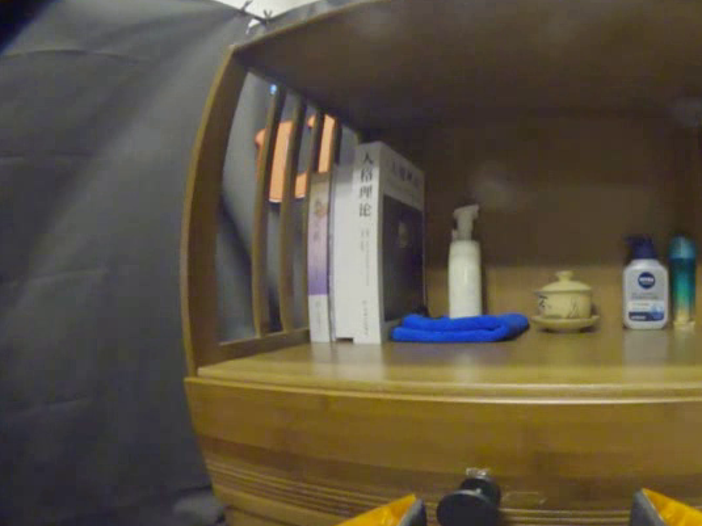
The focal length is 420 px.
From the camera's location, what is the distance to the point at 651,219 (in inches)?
18.64

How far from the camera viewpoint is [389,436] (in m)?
0.26

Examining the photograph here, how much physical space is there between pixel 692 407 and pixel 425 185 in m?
0.54

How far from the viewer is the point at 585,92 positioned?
1.507 ft

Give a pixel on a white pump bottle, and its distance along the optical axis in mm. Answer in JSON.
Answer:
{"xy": [466, 269], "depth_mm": 552}

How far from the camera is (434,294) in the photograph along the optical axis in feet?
2.04

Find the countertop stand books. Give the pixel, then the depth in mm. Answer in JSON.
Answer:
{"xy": [366, 244], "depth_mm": 495}

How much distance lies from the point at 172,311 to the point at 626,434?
1.20 metres

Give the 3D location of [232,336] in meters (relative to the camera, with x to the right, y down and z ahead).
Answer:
(-0.378, 0.230, 1.255)

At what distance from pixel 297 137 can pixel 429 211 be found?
9.70 inches

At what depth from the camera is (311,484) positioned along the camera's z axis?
0.29 metres

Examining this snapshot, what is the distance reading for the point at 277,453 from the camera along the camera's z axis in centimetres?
30.5

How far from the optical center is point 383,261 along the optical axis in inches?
19.87

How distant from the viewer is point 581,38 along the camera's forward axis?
341mm

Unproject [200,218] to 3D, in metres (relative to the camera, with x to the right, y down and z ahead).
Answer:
(-0.152, -0.054, 0.390)

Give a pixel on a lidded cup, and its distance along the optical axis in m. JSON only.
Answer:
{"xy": [564, 301], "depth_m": 0.455}

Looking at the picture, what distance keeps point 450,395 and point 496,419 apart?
34 mm

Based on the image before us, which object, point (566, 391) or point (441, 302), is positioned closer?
point (566, 391)

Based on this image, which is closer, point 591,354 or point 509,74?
point 591,354

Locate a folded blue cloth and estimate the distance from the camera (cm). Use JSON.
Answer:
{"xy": [461, 327], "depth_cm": 45.0}

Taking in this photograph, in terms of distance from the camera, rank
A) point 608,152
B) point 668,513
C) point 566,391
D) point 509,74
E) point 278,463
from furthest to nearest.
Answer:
point 608,152, point 509,74, point 278,463, point 566,391, point 668,513
